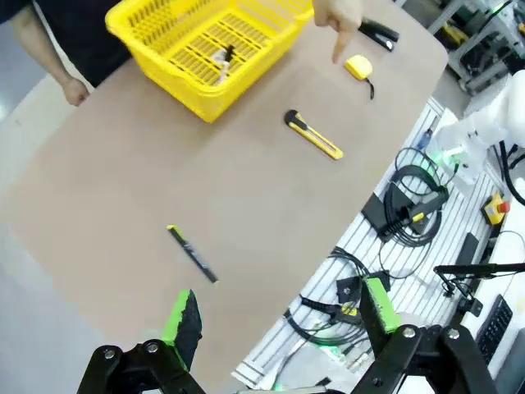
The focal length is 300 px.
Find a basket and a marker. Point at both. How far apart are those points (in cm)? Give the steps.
Basket: pixel (175, 37), depth ≈ 55.3 cm
Marker: pixel (172, 229), depth ≈ 51.1 cm
Difference across the image ≈ 40.0 cm
Depth difference = 55.3 - 51.1 = 4.2 cm
Straight-line distance = sqrt(difference across the image^2 + depth difference^2) = sqrt(40.0^2 + 4.2^2) = 40.2 cm
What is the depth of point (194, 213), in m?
0.53
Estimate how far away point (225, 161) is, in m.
0.56
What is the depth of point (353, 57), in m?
0.63
